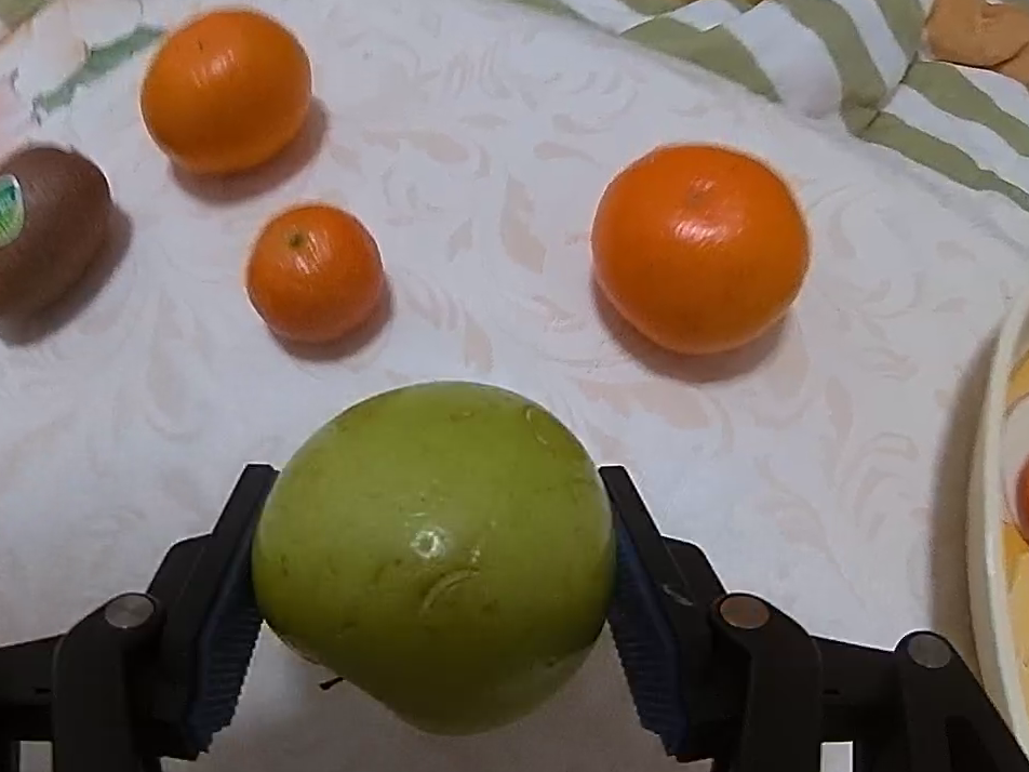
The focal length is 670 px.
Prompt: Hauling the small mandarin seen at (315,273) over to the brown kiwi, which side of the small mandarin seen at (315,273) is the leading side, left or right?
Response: left

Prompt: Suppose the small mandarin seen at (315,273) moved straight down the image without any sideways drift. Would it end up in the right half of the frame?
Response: no

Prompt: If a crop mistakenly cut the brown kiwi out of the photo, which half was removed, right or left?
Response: left

